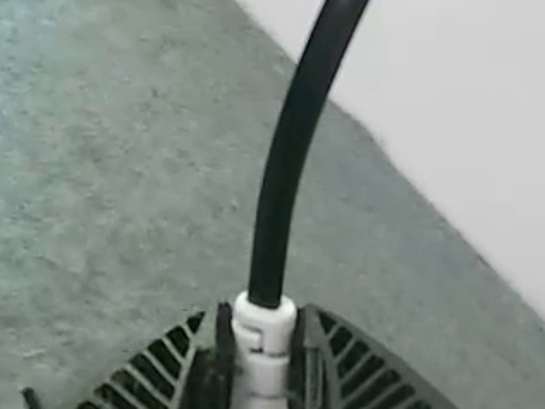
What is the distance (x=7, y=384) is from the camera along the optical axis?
39.8 cm

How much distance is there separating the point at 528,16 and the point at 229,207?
0.220 metres

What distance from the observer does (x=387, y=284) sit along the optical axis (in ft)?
1.654

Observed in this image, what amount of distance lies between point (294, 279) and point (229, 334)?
365mm

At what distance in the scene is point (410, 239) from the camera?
0.533 m

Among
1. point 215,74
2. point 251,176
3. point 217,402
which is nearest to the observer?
point 217,402

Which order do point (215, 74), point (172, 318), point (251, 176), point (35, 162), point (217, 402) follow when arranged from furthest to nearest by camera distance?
point (215, 74) > point (251, 176) > point (35, 162) > point (172, 318) > point (217, 402)

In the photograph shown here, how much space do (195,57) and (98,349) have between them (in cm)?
24.8

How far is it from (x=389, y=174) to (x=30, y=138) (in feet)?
0.817

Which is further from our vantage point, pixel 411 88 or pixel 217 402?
pixel 411 88

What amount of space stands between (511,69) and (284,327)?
0.393m

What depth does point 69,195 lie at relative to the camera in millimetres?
476

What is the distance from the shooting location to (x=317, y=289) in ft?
1.595

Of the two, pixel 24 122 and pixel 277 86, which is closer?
pixel 24 122

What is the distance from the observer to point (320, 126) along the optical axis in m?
0.575

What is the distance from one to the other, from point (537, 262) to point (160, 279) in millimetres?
250

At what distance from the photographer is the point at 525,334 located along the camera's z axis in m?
0.512

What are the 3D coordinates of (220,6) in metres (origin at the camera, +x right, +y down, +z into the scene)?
(-0.042, -0.161, 0.627)

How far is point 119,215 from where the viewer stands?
0.477m

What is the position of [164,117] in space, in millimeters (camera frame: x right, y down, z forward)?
(-74, -60, 536)

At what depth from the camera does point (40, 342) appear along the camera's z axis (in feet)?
1.363

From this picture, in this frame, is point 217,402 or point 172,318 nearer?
point 217,402

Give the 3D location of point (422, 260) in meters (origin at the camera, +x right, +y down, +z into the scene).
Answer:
(0.102, 0.038, 0.525)
